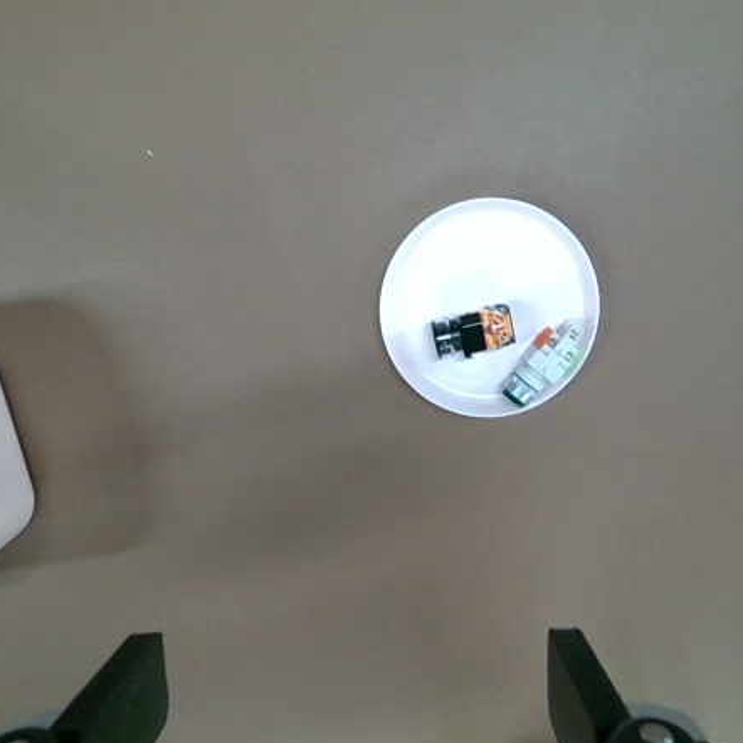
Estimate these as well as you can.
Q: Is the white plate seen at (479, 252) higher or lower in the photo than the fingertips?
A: higher
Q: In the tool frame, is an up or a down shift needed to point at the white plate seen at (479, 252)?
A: up
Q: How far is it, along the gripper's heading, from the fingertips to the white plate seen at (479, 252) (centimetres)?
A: 40.9 centimetres
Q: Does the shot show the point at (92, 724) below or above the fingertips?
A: below
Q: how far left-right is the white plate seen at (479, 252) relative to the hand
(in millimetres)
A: 84 millimetres right
